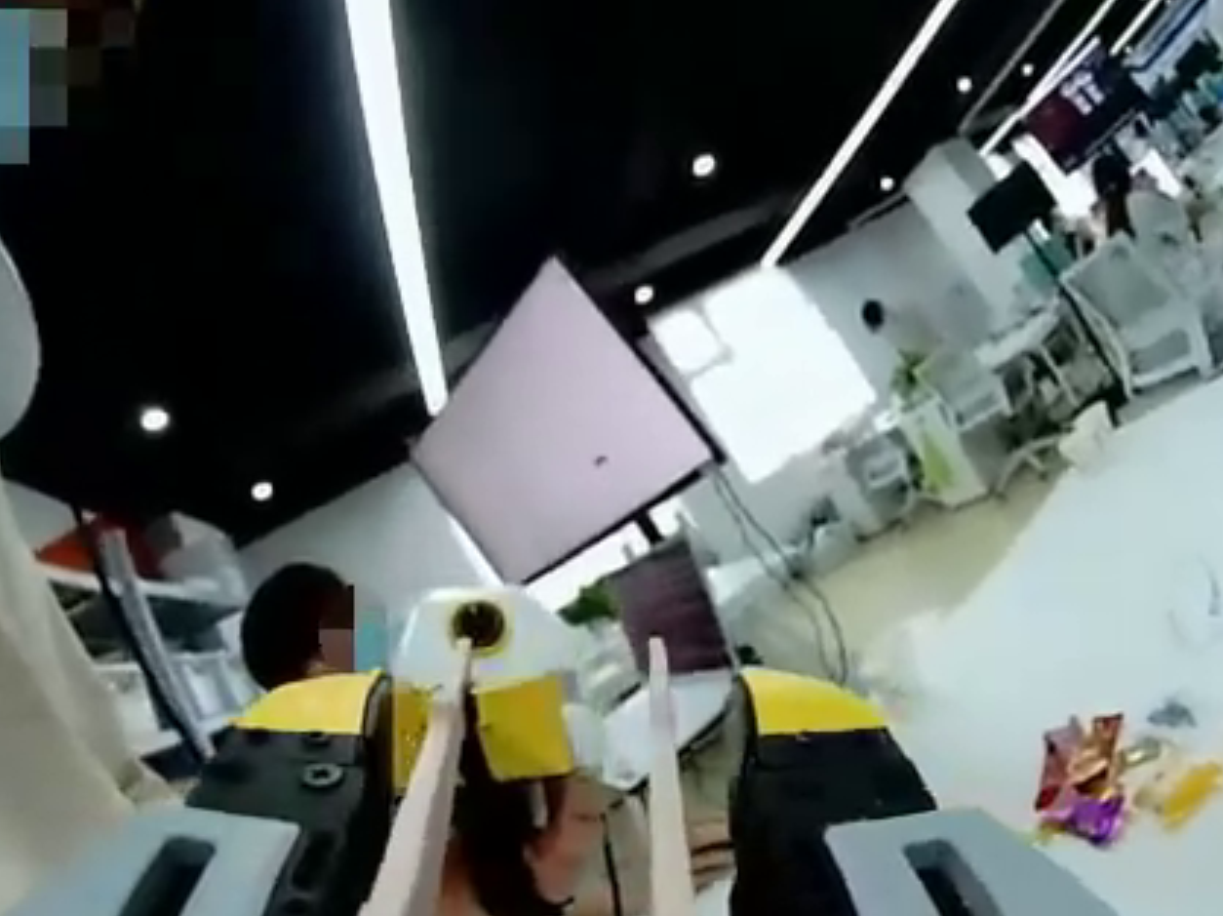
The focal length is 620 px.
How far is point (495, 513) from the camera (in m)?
1.130
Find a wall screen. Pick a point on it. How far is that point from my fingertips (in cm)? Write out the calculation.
Where the fingertips would meet: pixel (612, 642), depth ≈ 12.8 cm
Wall screen: pixel (557, 431), depth ≈ 94.3 cm
Ahead = object depth - fingertip depth = 94.3 - 12.8 = 81.5 cm
Right of the fingertips ≈ -1.7 cm
Down from the fingertips ≈ 0.9 cm
Total distance = √(ahead² + right² + down²) = √(81.5² + (-1.7)² + 0.9²) = 81.5 cm
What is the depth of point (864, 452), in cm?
436.8
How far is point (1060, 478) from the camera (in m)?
2.556
